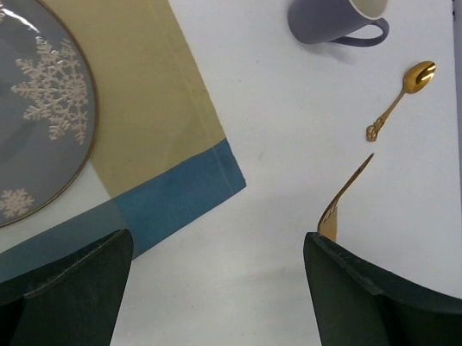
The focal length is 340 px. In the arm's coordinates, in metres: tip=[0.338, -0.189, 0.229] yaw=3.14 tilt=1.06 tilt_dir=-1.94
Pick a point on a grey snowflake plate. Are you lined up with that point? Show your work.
Grey snowflake plate: at (9, 134)
Where the gripper would land if lowered straight down: (110, 230)
Gap right in the image: about -0.086 m
Gap up in the image: about 0.080 m
Image right, in the arm's axes = (cos(yaw), sin(yaw)) = (cos(3.14), sin(3.14)) = (-1.000, 0.002)
Image up, in the arm's axes = (-sin(yaw), cos(yaw)) = (-0.002, -1.000)
Move = gap right * image right + gap up * image up = -0.086 * (-1.000, 0.002) + 0.080 * (-0.002, -1.000) = (0.086, -0.080) m
Goal = tip + move = (0.338, -0.189) + (0.086, -0.080) = (0.424, -0.269) m
Length of the move = sqrt(0.086^2 + (-0.080)^2) = 0.117 m
Lined up (within 0.02 m)? 0.117 >= 0.02, so no
